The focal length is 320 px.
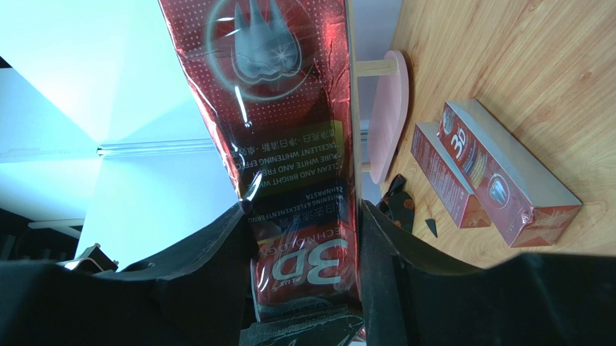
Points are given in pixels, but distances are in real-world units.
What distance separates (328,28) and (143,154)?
3.756 feet

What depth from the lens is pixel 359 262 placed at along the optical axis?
112mm

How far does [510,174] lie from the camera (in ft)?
0.97

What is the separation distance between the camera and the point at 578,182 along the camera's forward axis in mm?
264

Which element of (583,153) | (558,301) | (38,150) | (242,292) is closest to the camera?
(558,301)

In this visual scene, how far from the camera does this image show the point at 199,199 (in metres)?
1.02

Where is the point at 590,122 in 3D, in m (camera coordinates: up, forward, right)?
(0.040, 0.251, 0.224)

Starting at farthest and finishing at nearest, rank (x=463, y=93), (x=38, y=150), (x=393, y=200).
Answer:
1. (x=38, y=150)
2. (x=393, y=200)
3. (x=463, y=93)

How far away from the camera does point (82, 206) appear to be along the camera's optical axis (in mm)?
1740

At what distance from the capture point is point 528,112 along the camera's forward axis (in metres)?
0.32

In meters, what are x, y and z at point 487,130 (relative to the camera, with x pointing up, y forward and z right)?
(0.046, 0.345, 0.195)

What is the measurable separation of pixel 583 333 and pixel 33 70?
3.504ft

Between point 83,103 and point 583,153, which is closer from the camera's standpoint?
point 583,153

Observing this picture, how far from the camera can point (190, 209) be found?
100.2cm

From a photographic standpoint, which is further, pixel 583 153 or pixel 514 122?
pixel 514 122

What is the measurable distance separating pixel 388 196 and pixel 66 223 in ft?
7.02

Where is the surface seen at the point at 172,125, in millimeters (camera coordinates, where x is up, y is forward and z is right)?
(153, 1013, -437)

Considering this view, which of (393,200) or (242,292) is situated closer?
(242,292)

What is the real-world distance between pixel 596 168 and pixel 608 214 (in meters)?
0.04

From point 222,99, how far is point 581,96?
0.30 m

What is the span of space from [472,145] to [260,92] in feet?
1.06

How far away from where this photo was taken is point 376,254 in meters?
0.08

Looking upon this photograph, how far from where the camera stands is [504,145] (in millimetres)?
324
